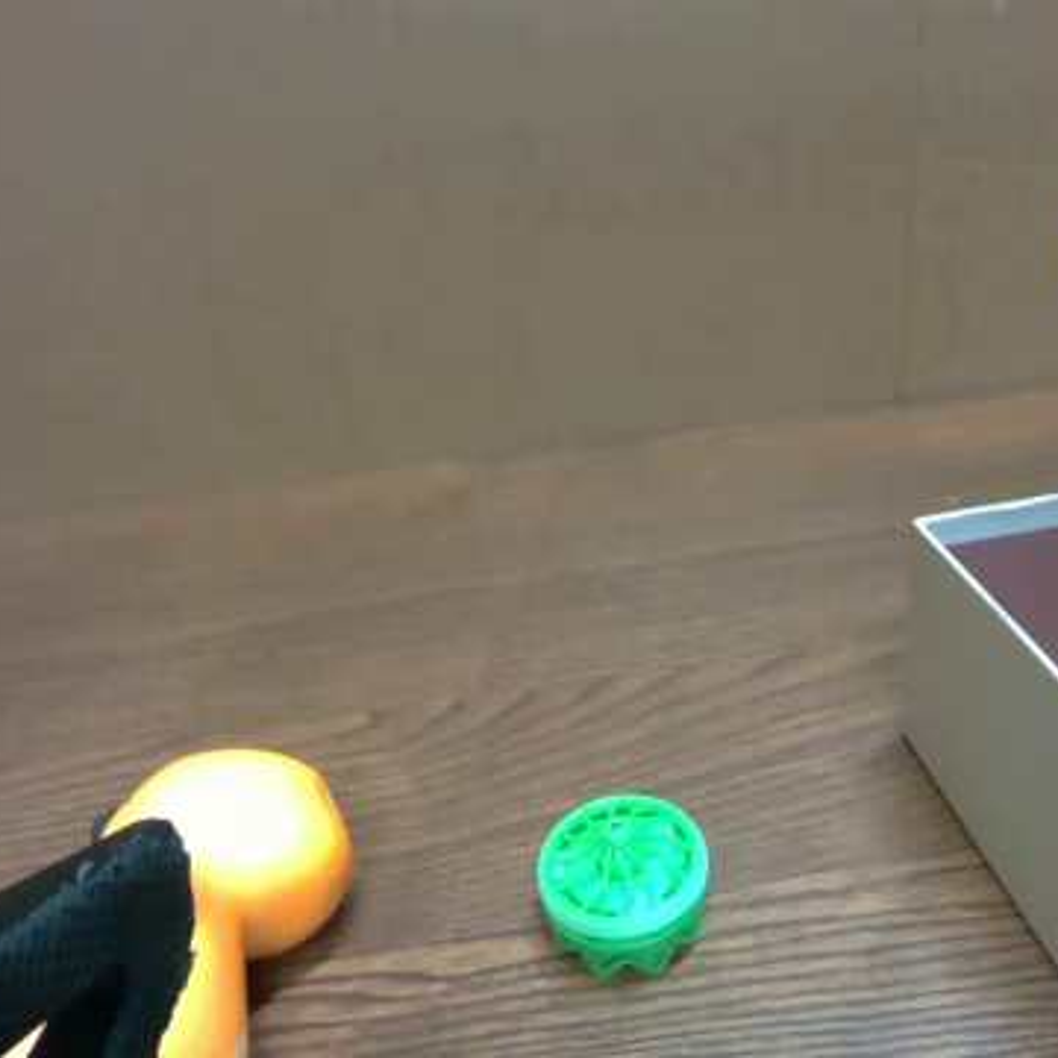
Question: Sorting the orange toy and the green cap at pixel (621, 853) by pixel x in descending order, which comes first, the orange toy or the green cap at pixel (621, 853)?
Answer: the green cap

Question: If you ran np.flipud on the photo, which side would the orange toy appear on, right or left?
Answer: left

